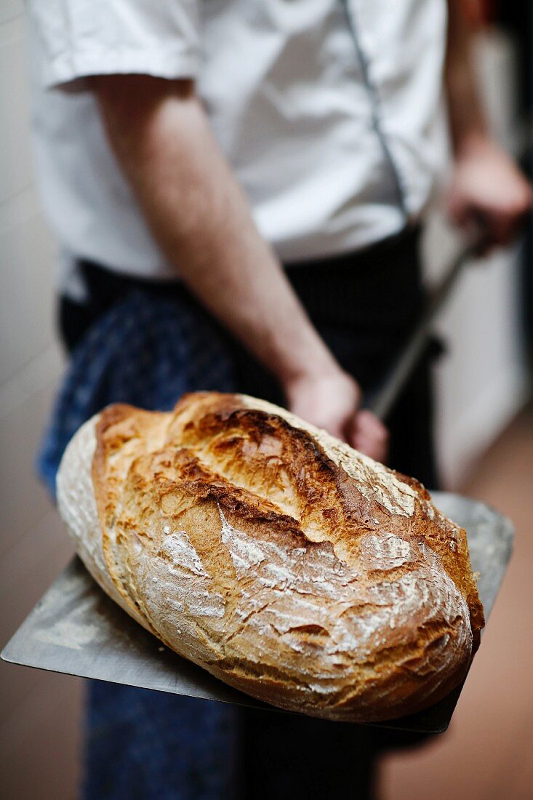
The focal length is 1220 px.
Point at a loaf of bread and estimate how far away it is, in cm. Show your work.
Position in the image: (272, 555)
Opposite edges: (70, 446), (470, 657)
Span in pixels = √((470 − 70)² + (657 − 446)²) = 452 px
Real span ≈ 33.0 cm
Distance from the camera = focal length × real span / span in pixels = 1220 × 33.0 / 452 = 89.1 cm
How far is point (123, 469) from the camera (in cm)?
97.6
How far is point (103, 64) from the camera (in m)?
1.027
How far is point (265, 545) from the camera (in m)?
0.880
